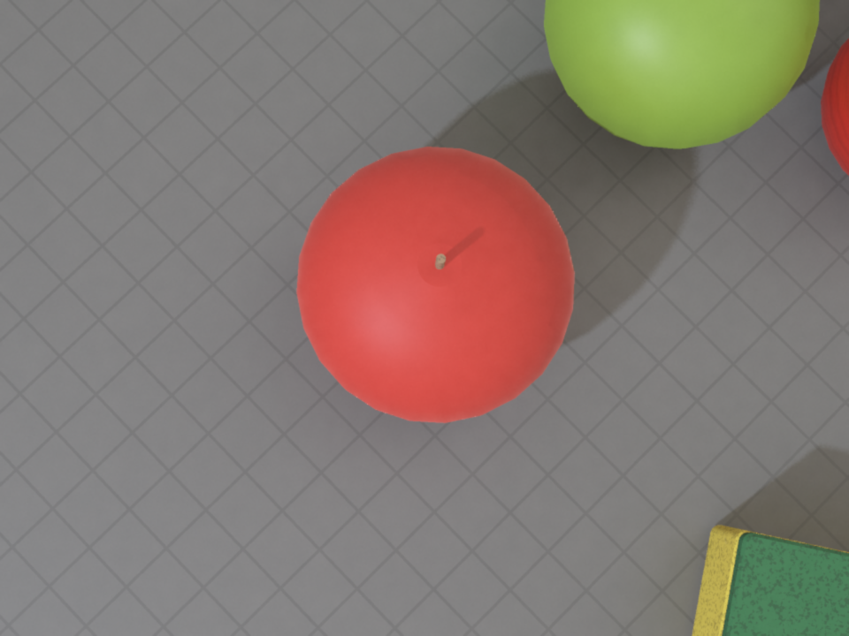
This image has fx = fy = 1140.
Give the depth of point (311, 564) relative to the camera. Give it in m. 0.371
Please determine whether point (496, 188) is closer to the camera than point (711, 273). Answer yes or no. Yes.
What is the direct line distance between point (471, 241) and point (485, 401) (m)? 0.048
Is point (471, 241) more than 0.2 meters from where the picture was taken? Answer yes or no. Yes.
Please report the distance between the lens and point (613, 10). Give it in m. 0.323
distance from camera to point (806, 465) (m)? 0.377
What's the range from the camera to point (485, 401) (m)? 0.324
